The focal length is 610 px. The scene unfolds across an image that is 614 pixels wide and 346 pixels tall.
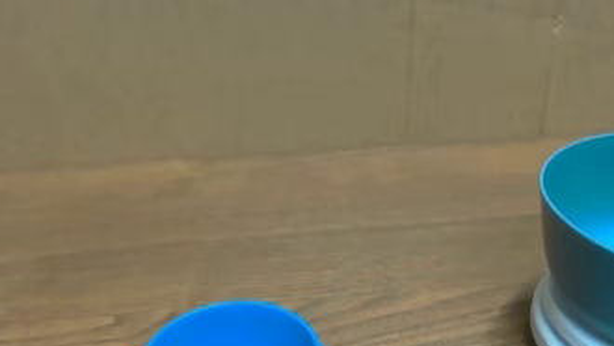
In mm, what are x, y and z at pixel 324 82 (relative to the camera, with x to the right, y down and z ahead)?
(18, -88, 607)

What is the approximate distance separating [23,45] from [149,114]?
0.125 meters

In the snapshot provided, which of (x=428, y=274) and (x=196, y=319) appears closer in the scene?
(x=196, y=319)

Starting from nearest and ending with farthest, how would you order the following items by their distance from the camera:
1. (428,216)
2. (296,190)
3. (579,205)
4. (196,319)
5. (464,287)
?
(196,319), (579,205), (464,287), (428,216), (296,190)

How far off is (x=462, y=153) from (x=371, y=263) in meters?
0.224

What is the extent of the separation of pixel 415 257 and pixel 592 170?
0.138 m

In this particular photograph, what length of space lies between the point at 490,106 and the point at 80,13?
1.330ft

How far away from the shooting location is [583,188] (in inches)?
14.19

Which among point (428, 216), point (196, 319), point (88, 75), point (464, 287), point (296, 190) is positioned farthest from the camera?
point (88, 75)

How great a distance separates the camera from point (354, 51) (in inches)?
23.54

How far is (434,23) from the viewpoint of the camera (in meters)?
0.593

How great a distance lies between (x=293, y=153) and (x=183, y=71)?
133 mm

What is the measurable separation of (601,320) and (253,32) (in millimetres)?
411

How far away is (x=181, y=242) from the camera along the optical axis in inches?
18.72

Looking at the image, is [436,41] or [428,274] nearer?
[428,274]

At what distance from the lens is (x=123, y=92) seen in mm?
596

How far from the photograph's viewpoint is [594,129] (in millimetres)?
650

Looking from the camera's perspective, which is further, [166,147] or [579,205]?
[166,147]

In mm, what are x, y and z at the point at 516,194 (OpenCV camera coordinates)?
(184, 19, 526)

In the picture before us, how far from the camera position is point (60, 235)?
0.493m

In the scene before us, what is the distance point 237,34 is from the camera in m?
0.584

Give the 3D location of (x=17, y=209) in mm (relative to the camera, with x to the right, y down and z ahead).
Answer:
(-254, 33, 538)

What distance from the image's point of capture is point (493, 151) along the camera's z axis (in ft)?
2.013
